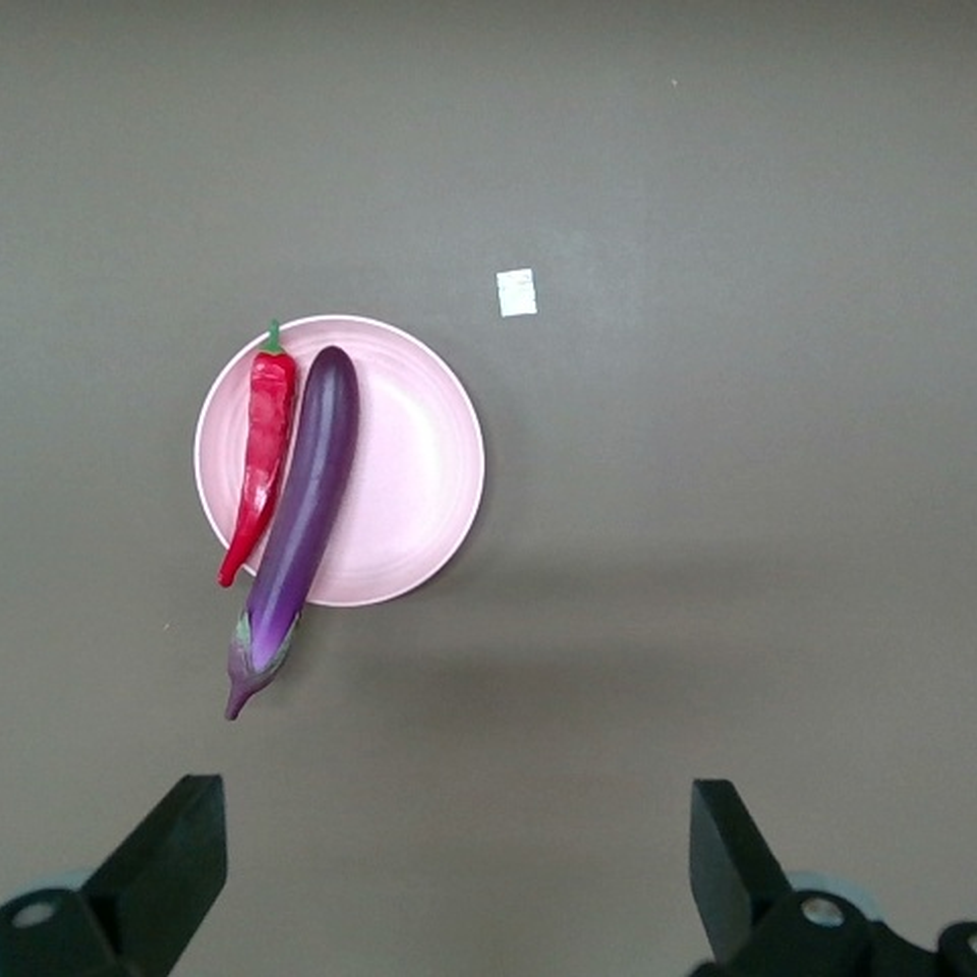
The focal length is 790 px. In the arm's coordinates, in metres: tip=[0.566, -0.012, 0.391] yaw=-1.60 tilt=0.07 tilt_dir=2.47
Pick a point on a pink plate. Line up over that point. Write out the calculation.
Pink plate: at (412, 499)
Going straight down, the gripper lands at: (518, 506)
Gap right in the picture ≈ -0.074 m
Gap up in the picture ≈ 0.007 m
Picture right, in the arm's axes = (cos(yaw), sin(yaw)) = (cos(-1.60), sin(-1.60)) = (-0.029, -1.000)
Picture up, in the arm's axes = (-sin(yaw), cos(yaw)) = (1.000, -0.029)
Move = gap right × picture right + gap up × picture up = -0.074 × (-0.029, -1.000) + 0.007 × (1.000, -0.029) = (0.009, 0.074) m
New position = tip + move = (0.566, -0.012) + (0.009, 0.074) = (0.575, 0.062) m
Distance to move = √(0.009² + 0.074²) = 0.075 m
Lined up before moving (within 0.02 m)? 0.075 ≥ 0.02, so no
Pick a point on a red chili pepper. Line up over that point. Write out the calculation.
Red chili pepper: at (271, 367)
Going straight down, the gripper lands at: (518, 506)
Gap right in the picture ≈ -0.158 m
Gap up in the picture ≈ 0.099 m
Picture right, in the arm's axes = (cos(yaw), sin(yaw)) = (cos(-1.60), sin(-1.60)) = (-0.029, -1.000)
Picture up, in the arm's axes = (-sin(yaw), cos(yaw)) = (1.000, -0.029)
Move = gap right × picture right + gap up × picture up = -0.158 × (-0.029, -1.000) + 0.099 × (1.000, -0.029) = (0.104, 0.155) m
New position = tip + move = (0.566, -0.012) + (0.104, 0.155) = (0.670, 0.143) m
Distance to move = √(0.104² + 0.155²) = 0.187 m
Lined up before moving (within 0.02 m)? 0.187 ≥ 0.02, so no
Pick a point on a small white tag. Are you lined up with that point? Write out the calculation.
Small white tag: at (515, 285)
Going straight down, the gripper lands at: (518, 506)
Gap right in the picture ≈ 0.002 m
Gap up in the picture ≈ 0.152 m
Picture right, in the arm's axes = (cos(yaw), sin(yaw)) = (cos(-1.60), sin(-1.60)) = (-0.029, -1.000)
Picture up, in the arm's axes = (-sin(yaw), cos(yaw)) = (1.000, -0.029)
Move = gap right × picture right + gap up × picture up = 0.002 × (-0.029, -1.000) + 0.152 × (1.000, -0.029) = (0.152, -0.006) m
New position = tip + move = (0.566, -0.012) + (0.152, -0.006) = (0.718, -0.018) m
Distance to move = √(0.152² + (-0.006)²) = 0.152 m
Lined up (within 0.02 m)? 0.152 ≥ 0.02, so no
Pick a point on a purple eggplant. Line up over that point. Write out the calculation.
Purple eggplant: at (330, 397)
Going straight down, the gripper lands at: (518, 506)
Gap right in the picture ≈ -0.115 m
Gap up in the picture ≈ 0.080 m
Picture right, in the arm's axes = (cos(yaw), sin(yaw)) = (cos(-1.60), sin(-1.60)) = (-0.029, -1.000)
Picture up, in the arm's axes = (-sin(yaw), cos(yaw)) = (1.000, -0.029)
Move = gap right × picture right + gap up × picture up = -0.115 × (-0.029, -1.000) + 0.080 × (1.000, -0.029) = (0.083, 0.113) m
New position = tip + move = (0.566, -0.012) + (0.083, 0.113) = (0.649, 0.101) m
Distance to move = √(0.083² + 0.113²) = 0.140 m
Lined up before moving (within 0.02 m)? 0.140 ≥ 0.02, so no
